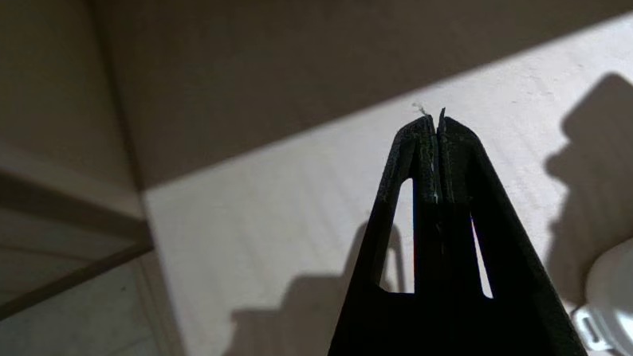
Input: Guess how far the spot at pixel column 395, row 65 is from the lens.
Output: It's roughly 28.0 cm from the lens.
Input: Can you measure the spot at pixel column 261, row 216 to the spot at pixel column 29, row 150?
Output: Roughly 11.0 cm in a straight line.
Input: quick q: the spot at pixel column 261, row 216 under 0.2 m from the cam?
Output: no
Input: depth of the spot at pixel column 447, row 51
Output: About 28.0 cm from the camera.
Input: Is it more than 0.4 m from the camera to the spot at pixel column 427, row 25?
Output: no
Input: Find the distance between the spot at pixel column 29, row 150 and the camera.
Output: It's about 18.5 cm away.
